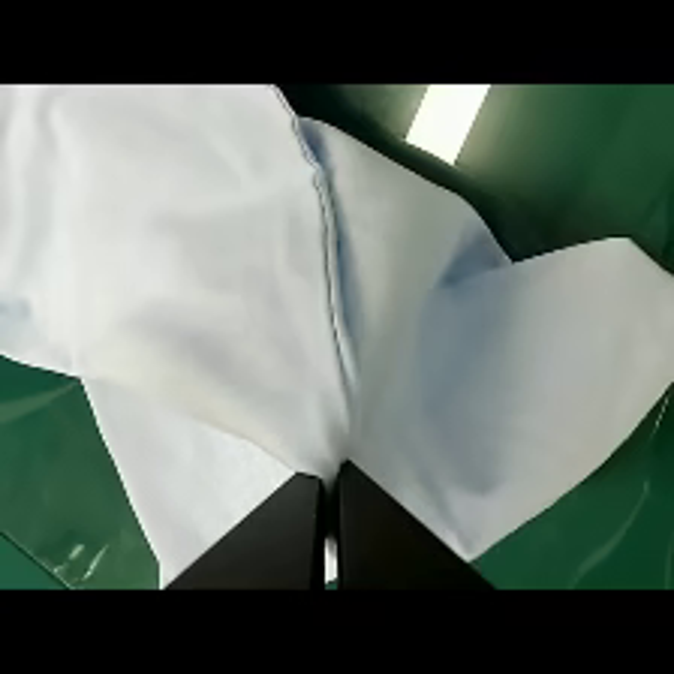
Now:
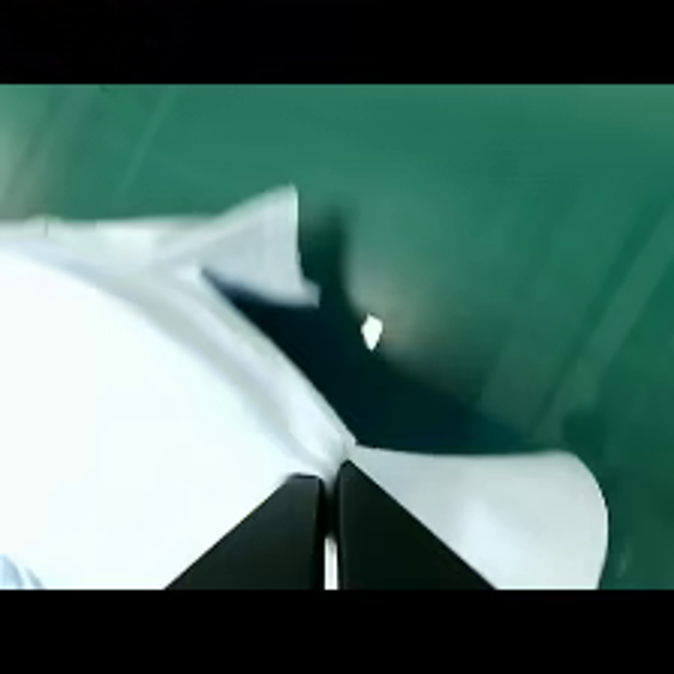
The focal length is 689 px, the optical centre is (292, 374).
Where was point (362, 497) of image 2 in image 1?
on the gripper
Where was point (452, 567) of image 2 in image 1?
on the gripper
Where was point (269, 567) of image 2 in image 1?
on the gripper
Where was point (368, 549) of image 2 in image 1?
on the gripper
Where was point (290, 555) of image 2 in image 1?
on the gripper
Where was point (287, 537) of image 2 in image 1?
on the gripper
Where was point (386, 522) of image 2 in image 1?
on the gripper
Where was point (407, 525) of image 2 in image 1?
on the gripper
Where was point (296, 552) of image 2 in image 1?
on the gripper
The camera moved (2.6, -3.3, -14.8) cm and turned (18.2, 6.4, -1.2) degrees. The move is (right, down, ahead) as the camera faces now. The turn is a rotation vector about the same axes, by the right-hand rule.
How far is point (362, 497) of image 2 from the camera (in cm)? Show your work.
Same point in image 1: it moves with the camera, so can't triangulate
Estimated depth ≈ 14.2 cm
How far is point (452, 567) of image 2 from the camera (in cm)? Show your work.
Same point in image 1: it moves with the camera, so can't triangulate
Estimated depth ≈ 11.2 cm
